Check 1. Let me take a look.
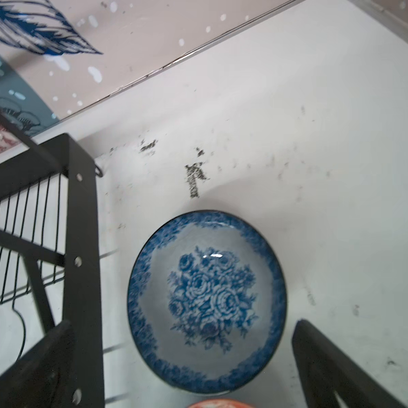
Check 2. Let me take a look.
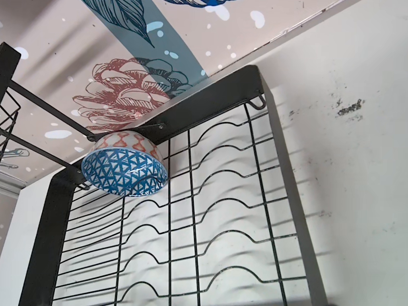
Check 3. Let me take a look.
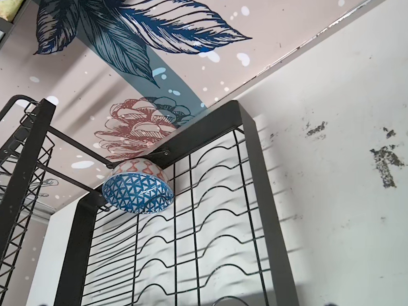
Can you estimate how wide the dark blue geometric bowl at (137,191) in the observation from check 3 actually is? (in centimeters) About 10.9 cm across.
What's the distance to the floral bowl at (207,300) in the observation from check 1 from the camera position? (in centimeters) About 21.3 cm.
